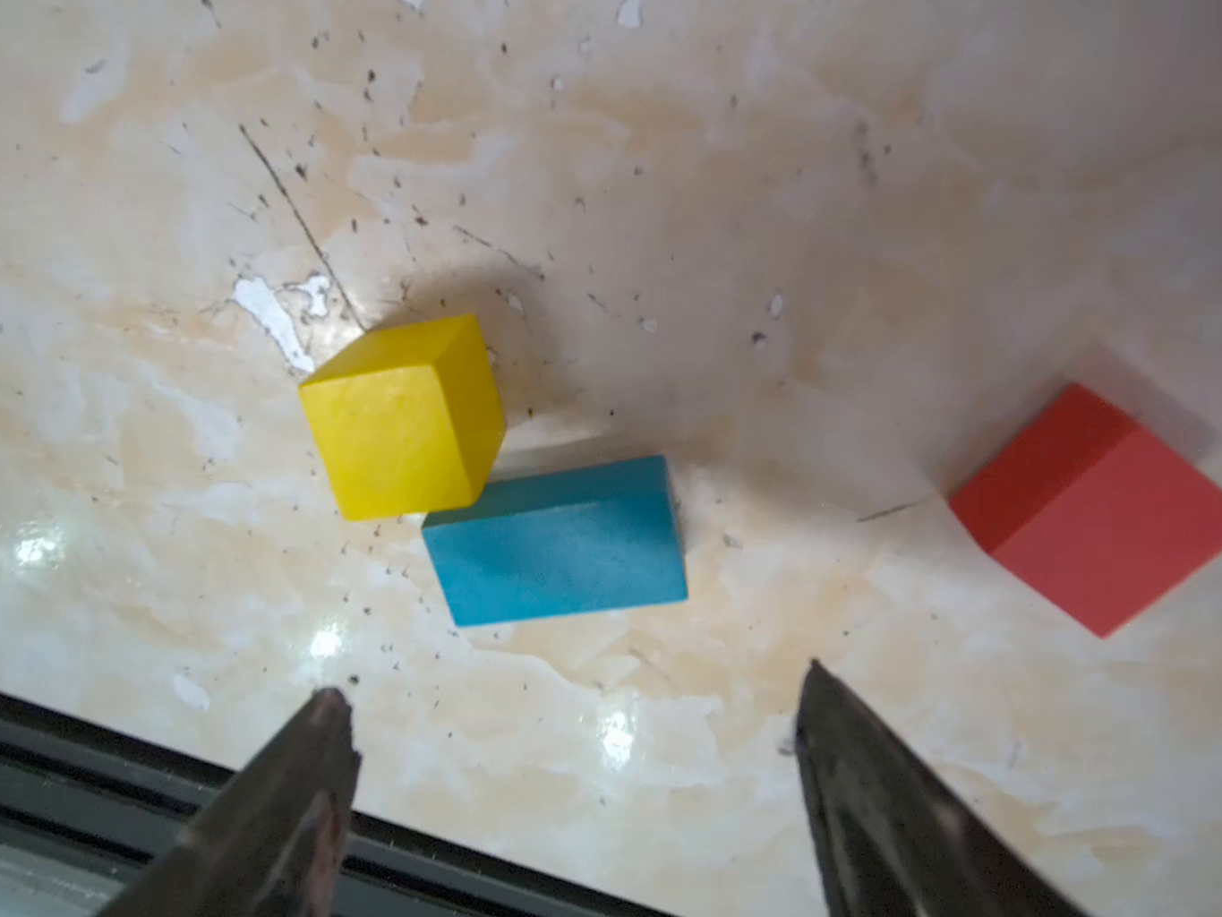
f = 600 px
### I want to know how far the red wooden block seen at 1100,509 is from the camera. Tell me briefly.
About 9.9 cm.

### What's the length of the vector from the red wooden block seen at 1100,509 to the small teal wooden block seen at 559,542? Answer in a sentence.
The distance is about 9.2 cm.

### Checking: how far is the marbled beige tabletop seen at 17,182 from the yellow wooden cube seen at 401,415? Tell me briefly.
Straight line: 9.5 cm.

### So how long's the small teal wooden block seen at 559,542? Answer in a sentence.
I'd say 4.9 cm.

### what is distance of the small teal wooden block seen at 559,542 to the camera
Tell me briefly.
Looks like 11.6 cm.

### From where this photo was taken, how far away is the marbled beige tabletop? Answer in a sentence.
It's 11.9 cm away.

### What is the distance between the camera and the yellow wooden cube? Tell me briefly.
9.8 cm from the camera.

